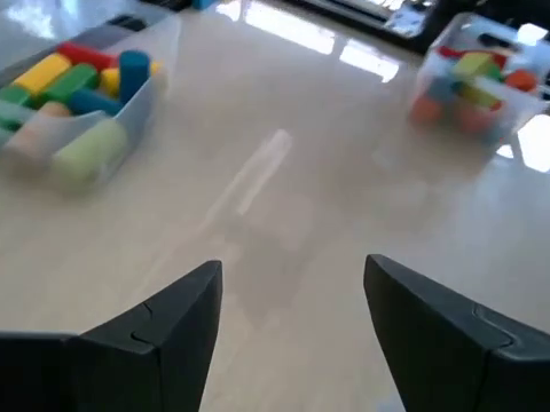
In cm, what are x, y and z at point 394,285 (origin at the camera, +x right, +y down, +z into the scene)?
(2.7, 1.8, 8.7)

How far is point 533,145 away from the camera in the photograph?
51.0 cm

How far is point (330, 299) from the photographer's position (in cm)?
28.9

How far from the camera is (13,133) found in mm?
261

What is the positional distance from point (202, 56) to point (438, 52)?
0.953 ft

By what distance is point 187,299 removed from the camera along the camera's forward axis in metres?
0.072

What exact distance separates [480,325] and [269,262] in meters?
0.237

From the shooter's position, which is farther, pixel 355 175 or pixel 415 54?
pixel 415 54

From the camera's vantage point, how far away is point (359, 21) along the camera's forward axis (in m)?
0.631

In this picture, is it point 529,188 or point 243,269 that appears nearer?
point 243,269

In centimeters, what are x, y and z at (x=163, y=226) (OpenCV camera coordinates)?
(-9.1, 1.6, 29.6)

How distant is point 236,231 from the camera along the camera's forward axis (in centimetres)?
31.0

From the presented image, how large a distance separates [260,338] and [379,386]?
8.6cm

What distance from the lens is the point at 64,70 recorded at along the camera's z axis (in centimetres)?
35.3

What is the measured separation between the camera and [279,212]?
0.334m

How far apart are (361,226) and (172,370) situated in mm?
301

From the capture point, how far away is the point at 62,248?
0.862 feet

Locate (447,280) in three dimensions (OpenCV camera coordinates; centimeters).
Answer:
(14.6, 6.4, 32.7)

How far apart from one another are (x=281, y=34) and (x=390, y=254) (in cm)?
39.2

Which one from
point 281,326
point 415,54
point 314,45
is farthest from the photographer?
point 415,54

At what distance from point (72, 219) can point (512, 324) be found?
29.4 cm

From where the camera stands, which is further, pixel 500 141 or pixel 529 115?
pixel 500 141

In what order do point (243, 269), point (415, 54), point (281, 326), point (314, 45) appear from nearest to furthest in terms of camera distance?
1. point (281, 326)
2. point (243, 269)
3. point (314, 45)
4. point (415, 54)
